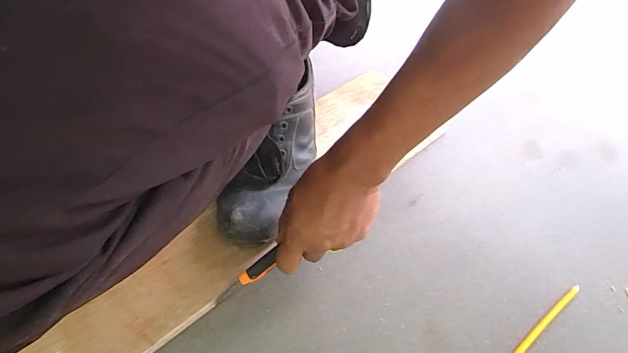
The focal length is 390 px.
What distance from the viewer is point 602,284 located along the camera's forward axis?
485 millimetres

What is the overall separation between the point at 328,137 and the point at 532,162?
325 mm

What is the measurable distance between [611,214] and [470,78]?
15.72 inches

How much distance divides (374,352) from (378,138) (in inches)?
9.49

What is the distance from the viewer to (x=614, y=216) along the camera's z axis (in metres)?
0.538

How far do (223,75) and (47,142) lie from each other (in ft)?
0.289

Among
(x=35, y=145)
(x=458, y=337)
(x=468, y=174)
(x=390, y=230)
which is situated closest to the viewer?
(x=35, y=145)

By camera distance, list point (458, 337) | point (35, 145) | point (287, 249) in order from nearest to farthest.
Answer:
point (35, 145), point (287, 249), point (458, 337)

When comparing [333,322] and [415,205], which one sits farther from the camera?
[415,205]

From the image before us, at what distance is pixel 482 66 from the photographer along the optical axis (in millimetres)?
303

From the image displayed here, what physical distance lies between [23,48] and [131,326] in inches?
13.77

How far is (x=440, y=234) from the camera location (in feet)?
1.675

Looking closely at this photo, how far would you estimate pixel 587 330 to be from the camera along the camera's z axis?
456mm

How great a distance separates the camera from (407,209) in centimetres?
53.1

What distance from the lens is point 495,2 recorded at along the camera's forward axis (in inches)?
10.90

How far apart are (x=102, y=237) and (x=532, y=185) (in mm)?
583

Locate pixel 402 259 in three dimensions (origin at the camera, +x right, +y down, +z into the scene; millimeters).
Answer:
(112, 103, 487)

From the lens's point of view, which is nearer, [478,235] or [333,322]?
[333,322]

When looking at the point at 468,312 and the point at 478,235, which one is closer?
the point at 468,312

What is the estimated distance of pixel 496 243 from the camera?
0.513 m

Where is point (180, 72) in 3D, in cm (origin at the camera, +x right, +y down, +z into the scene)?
(-6.2, -4.9, 18.2)

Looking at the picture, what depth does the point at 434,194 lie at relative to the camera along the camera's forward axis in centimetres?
54.9

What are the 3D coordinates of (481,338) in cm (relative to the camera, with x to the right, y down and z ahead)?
(18.9, 18.1, 43.9)
